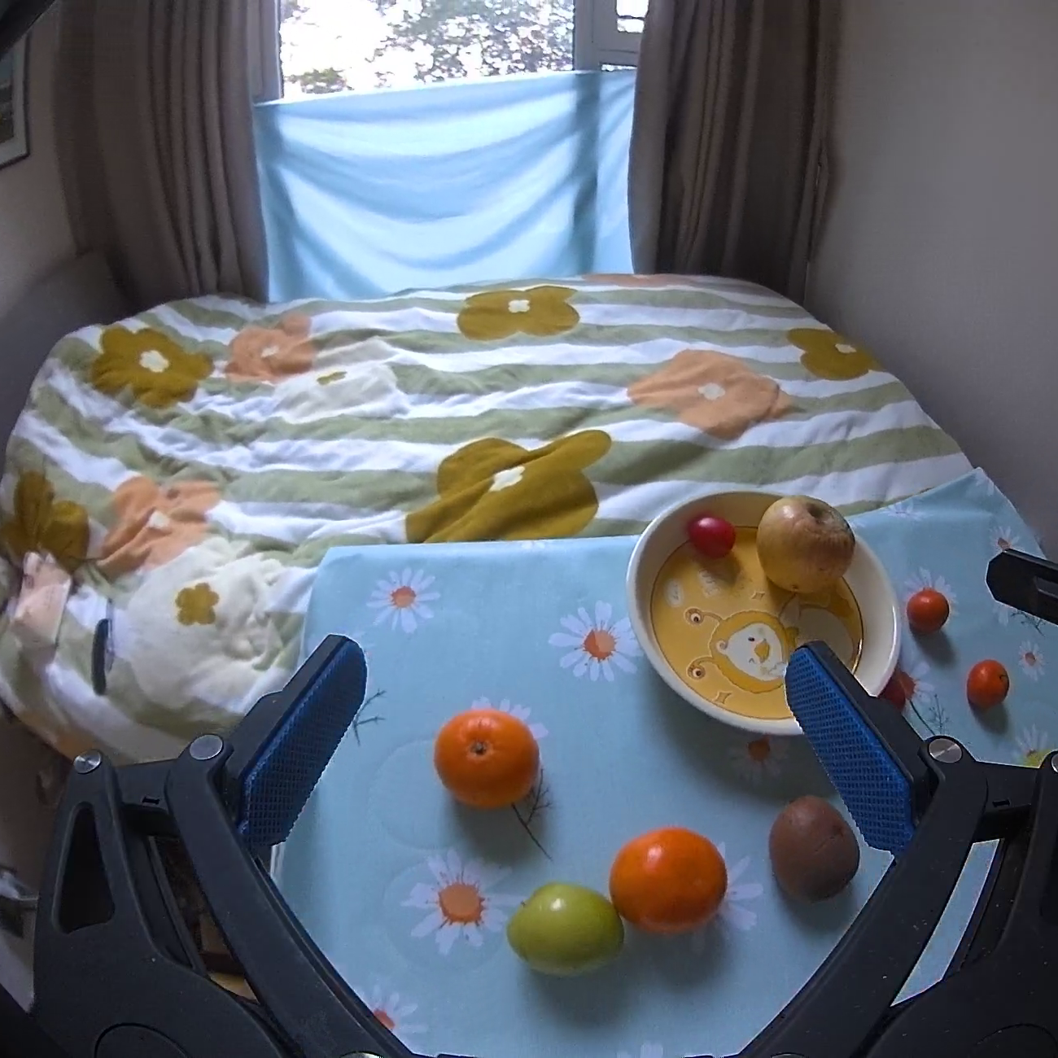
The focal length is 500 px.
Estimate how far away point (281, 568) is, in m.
0.574
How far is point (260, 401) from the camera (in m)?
0.837
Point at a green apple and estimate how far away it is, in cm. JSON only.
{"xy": [566, 929], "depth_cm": 16.0}
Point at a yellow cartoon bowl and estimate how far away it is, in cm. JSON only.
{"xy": [884, 652], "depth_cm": 28.2}
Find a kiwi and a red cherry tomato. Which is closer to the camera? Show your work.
Kiwi: at (815, 847), depth ≈ 19.3 cm
Red cherry tomato: at (710, 535), depth ≈ 35.7 cm
Compare the depths: 19.3 < 35.7
Closer: kiwi
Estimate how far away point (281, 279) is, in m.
1.244
